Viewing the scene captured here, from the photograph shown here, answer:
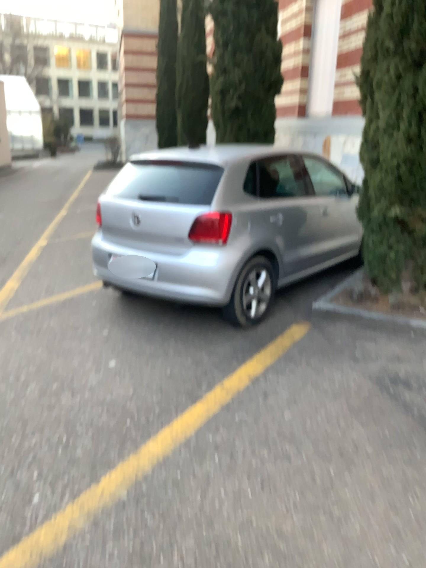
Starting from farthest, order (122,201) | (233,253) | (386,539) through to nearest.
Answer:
(122,201), (233,253), (386,539)

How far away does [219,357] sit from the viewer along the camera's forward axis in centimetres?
339

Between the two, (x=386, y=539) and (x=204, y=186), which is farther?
(x=204, y=186)

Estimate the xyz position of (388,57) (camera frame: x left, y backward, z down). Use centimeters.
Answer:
(-135, -366, -168)

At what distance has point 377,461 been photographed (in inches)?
91.6

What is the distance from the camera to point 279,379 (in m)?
3.09

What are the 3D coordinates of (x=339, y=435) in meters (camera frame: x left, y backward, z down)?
(-0.67, -2.52, 0.83)

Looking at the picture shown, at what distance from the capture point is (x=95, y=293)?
4645 millimetres

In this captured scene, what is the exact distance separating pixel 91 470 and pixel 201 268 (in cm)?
167

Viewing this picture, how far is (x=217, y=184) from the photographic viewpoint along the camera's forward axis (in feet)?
11.9

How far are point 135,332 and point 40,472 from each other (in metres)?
1.66

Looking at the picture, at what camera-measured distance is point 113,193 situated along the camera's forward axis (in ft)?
13.1

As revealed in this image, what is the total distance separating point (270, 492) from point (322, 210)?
3045mm

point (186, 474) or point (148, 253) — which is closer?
point (186, 474)

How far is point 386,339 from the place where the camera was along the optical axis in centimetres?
368

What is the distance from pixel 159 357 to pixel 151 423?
2.67 feet

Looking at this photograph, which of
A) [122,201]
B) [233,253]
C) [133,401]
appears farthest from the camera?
[122,201]

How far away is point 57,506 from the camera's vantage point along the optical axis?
2.04 metres

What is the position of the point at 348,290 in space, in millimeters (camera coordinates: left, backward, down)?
(-1252, -4391, 119)

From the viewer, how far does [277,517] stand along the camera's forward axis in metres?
1.98

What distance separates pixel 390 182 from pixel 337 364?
60.6 inches

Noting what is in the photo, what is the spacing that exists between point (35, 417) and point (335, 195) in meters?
3.58
